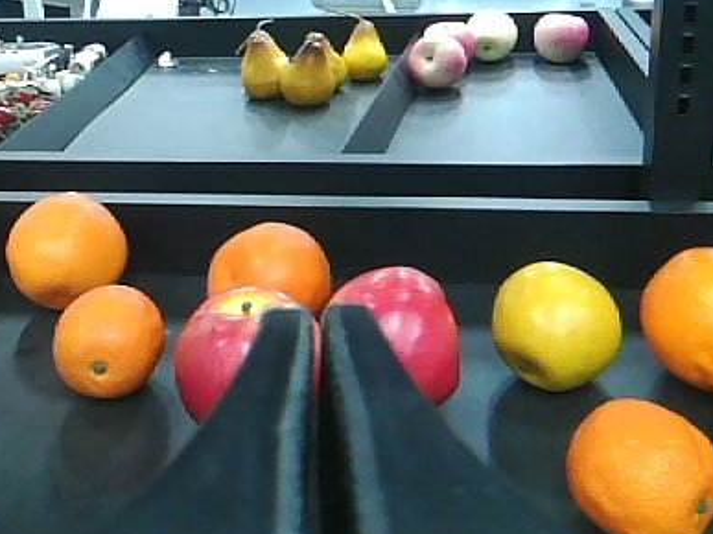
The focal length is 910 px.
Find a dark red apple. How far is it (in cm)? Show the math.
Position in the image: (408, 302)
Edge pixels: (361, 274), (459, 364)
Span in the image = sqrt((459 - 361)^2 + (364 - 274)^2) = 133 px
Real span: about 8.2 cm
Depth = focal length * real span / span in the image = 910 * 8.2 / 133 = 56.1 cm
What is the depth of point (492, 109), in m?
1.220
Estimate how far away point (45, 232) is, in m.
0.718
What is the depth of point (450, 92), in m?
1.304
